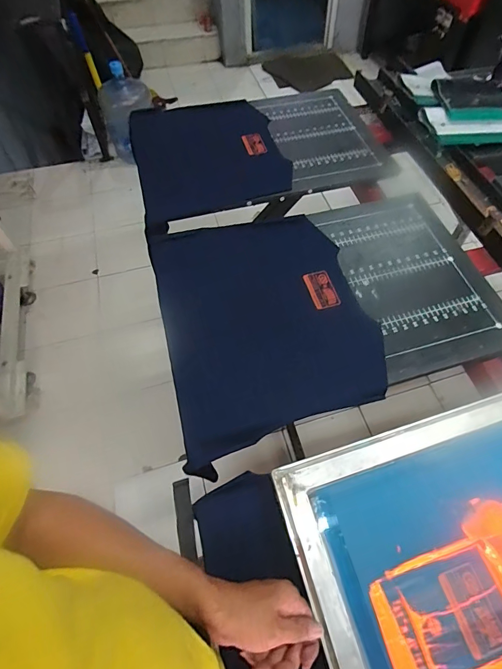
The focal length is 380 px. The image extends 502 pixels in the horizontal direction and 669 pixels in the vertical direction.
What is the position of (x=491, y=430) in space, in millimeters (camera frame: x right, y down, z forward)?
(347, 136, 546)

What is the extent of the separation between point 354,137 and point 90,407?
1.26m

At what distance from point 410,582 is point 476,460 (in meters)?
0.18

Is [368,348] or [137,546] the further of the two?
[368,348]

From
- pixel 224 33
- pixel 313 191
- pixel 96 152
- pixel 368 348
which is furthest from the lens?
pixel 224 33

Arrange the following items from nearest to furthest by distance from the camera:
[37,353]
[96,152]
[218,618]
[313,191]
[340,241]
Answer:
[218,618], [340,241], [313,191], [37,353], [96,152]

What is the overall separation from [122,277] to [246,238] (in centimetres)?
109.3

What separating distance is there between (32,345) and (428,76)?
1.63 meters

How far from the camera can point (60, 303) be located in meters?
1.65

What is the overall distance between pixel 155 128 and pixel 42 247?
105.7 centimetres

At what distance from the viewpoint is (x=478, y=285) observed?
2.253 feet

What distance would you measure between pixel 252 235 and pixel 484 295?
0.45m

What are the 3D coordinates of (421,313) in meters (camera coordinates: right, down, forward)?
(0.301, -0.039, 0.658)

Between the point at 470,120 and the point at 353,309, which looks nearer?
the point at 353,309

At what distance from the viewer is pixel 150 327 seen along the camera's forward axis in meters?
1.57

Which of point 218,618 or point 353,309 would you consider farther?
point 353,309

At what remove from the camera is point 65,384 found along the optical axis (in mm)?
1496

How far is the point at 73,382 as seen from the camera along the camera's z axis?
1501mm

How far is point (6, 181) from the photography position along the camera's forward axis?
188.5cm

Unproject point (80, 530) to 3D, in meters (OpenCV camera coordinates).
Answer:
(-0.170, 0.195, 0.417)

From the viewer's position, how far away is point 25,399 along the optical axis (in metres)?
1.32

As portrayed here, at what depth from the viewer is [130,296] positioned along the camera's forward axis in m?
1.71

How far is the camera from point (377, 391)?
0.60 meters
